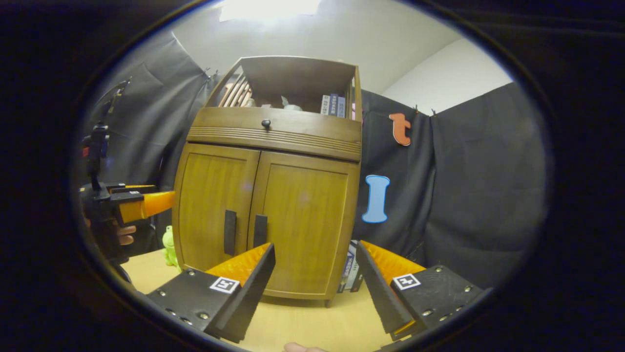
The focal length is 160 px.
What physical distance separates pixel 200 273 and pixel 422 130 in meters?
1.35

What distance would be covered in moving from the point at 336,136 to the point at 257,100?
695mm

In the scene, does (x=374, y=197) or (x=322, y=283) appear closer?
(x=322, y=283)

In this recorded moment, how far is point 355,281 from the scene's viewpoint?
1.750 feet

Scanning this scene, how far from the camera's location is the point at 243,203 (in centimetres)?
38.4

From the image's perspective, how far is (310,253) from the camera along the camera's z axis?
15.23 inches

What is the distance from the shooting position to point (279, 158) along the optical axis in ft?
1.33

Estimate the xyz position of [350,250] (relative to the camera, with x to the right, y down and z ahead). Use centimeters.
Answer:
(15.9, 33.5, 58.5)

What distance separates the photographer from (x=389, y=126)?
89.5cm

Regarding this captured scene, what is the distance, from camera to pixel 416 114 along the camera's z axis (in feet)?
3.15

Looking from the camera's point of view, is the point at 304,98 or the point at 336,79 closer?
the point at 336,79

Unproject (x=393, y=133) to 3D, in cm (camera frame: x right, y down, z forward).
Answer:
(53.0, -34.7, 88.9)

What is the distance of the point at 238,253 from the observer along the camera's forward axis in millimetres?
362

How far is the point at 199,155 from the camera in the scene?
0.38 m

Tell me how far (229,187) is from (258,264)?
0.34 m

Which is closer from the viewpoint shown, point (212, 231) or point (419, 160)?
point (212, 231)

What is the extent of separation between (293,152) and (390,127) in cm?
80.7
